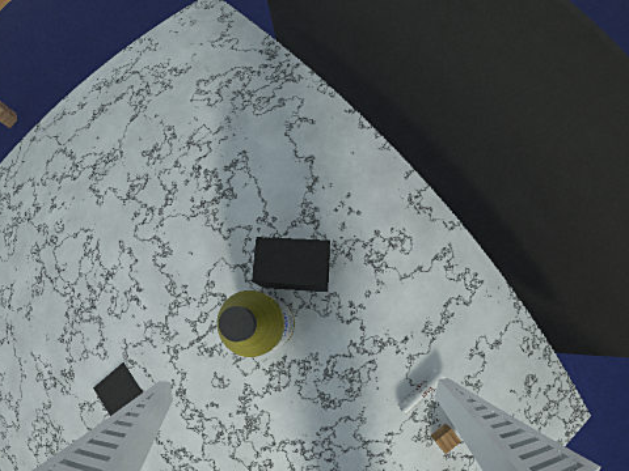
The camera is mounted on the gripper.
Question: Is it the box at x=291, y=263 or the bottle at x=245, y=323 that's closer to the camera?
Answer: The bottle.

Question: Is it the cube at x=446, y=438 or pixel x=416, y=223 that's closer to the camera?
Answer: The cube at x=446, y=438.

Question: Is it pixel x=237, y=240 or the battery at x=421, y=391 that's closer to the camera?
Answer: The battery at x=421, y=391.

